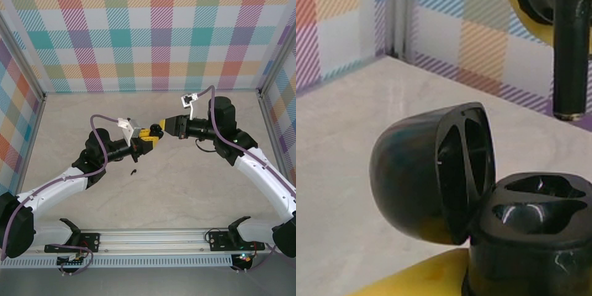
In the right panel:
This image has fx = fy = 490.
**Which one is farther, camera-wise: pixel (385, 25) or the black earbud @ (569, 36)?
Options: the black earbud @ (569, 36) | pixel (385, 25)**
pixel (385, 25)

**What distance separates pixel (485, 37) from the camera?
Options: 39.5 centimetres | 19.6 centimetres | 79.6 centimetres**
79.6 centimetres

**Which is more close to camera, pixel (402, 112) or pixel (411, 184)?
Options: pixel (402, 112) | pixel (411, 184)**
pixel (411, 184)

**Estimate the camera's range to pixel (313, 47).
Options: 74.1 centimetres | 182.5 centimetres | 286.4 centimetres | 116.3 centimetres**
74.1 centimetres

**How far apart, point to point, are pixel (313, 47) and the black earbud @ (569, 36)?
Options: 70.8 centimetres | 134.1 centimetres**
70.8 centimetres

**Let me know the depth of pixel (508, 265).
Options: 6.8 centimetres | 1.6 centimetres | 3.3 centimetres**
6.8 centimetres

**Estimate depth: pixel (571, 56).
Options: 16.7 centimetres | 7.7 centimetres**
7.7 centimetres

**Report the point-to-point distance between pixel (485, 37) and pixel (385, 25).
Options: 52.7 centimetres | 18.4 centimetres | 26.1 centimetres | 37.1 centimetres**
18.4 centimetres

